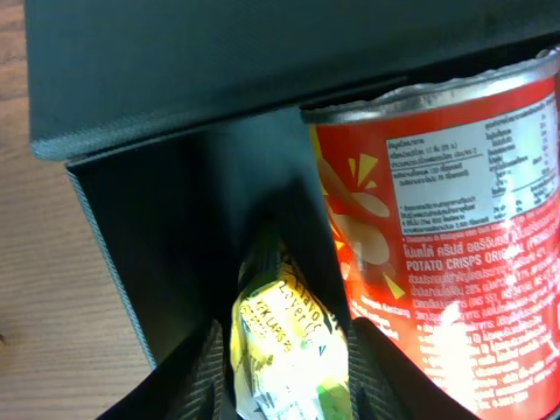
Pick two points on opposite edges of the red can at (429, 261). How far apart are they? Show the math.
Real span: about 5.8 cm
Edges: (344, 282), (559, 231)
Apparent span = sqrt((559 - 344)^2 + (282 - 231)^2) = 221 px
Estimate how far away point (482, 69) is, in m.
0.079
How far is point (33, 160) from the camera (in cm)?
17.3
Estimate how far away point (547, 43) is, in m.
0.082
